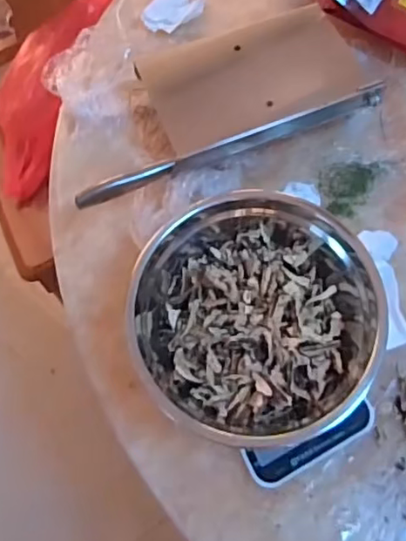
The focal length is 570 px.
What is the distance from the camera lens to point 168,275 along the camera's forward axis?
2.013ft

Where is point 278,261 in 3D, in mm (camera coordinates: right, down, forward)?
(80, -13, 602)

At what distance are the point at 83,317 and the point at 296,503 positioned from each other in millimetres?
289

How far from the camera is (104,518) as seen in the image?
1.355m

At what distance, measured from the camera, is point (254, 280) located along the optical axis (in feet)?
1.922

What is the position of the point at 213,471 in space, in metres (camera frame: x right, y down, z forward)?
(0.012, 0.185, 0.598)

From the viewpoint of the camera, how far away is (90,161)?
734 mm

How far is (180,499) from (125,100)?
482 mm

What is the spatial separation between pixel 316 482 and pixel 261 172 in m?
0.343

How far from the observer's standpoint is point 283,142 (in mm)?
726

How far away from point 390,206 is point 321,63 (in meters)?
0.197

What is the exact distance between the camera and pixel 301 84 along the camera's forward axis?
0.667 metres

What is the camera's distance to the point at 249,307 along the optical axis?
567mm

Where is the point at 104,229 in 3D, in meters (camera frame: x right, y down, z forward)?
(-0.116, -0.054, 0.701)

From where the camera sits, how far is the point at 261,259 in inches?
23.78

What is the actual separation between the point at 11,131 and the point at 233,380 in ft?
2.340

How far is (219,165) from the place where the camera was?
70.1 centimetres
